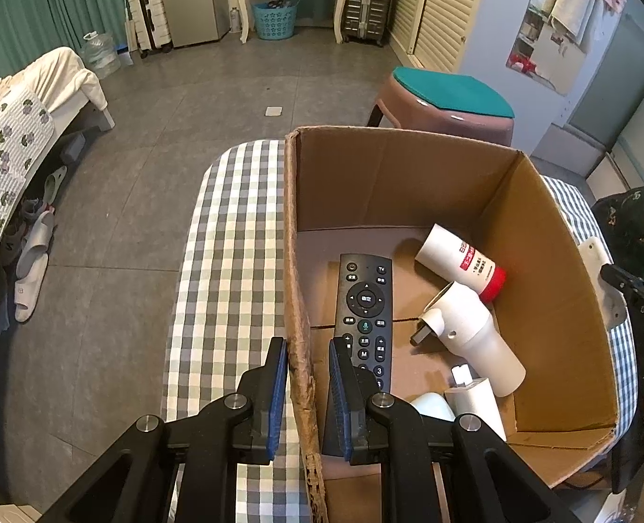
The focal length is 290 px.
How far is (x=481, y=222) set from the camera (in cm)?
24.4

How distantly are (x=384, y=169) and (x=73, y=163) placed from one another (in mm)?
1617

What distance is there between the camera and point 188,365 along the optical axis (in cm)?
19.7

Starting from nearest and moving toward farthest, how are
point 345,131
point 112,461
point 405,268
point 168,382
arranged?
point 112,461
point 345,131
point 168,382
point 405,268

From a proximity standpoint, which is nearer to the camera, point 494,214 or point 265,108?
point 494,214

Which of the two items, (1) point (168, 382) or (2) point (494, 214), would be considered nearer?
(1) point (168, 382)

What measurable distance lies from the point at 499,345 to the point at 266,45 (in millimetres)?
2239

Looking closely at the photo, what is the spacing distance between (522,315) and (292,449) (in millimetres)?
208

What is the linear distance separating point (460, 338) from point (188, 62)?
7.314 feet

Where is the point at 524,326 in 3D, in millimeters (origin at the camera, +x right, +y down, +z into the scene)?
(165, 50, 189)

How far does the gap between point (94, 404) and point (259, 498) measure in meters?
0.780

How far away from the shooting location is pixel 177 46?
1.668m

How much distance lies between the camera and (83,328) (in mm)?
667

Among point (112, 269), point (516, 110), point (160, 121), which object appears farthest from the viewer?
point (160, 121)

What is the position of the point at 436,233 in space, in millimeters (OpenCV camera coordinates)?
(92, -23, 218)

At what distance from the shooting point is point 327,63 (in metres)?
1.493

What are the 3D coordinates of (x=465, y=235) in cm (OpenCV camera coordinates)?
(14.2, -2.7, 26.0)

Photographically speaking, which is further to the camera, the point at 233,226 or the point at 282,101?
the point at 282,101

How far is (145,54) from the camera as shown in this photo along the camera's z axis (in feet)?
5.411

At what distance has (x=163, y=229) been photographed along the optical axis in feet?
2.792

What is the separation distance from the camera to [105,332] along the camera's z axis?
0.673 meters

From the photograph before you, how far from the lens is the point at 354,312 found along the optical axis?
0.641 feet

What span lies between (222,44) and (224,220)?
225.9 centimetres
